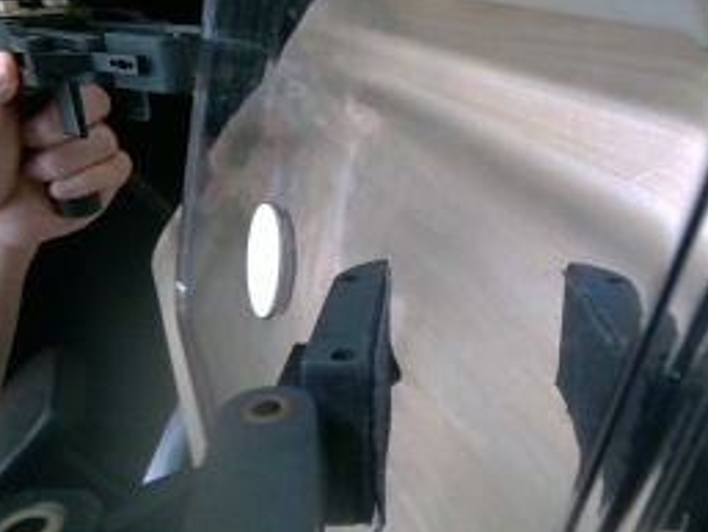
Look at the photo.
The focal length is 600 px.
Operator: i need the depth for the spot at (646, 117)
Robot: approx. 6.0 in
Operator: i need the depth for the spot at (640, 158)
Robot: approx. 5.9 in
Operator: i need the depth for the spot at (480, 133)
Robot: approx. 8.2 in
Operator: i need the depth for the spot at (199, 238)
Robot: approx. 15.1 in
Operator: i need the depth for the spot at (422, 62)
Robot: approx. 10.2 in
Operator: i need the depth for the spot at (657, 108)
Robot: approx. 6.0 in
